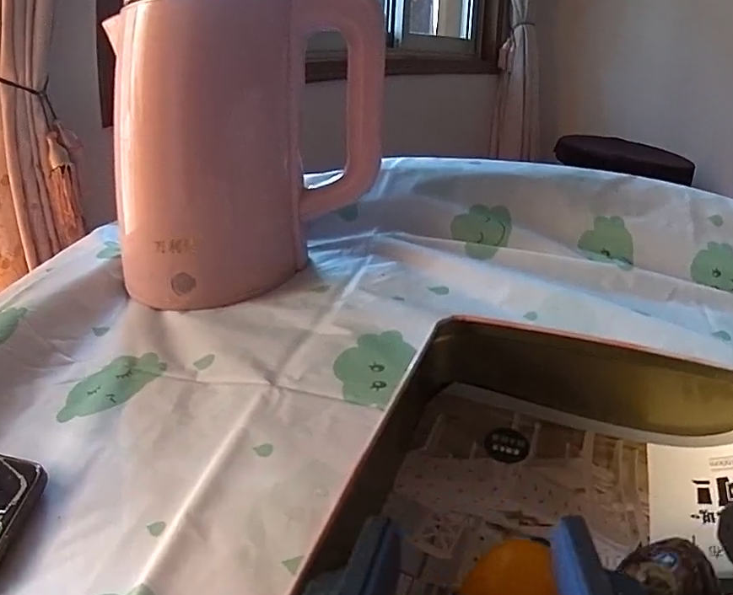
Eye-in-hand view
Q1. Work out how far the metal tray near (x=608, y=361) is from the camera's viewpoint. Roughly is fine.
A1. approx. 193mm

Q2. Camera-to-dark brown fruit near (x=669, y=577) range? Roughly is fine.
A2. approx. 114mm

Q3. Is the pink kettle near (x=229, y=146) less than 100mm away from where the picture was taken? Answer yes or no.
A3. no

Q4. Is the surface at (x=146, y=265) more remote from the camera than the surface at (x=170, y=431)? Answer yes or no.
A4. yes

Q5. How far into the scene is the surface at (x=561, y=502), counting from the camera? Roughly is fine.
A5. approx. 171mm

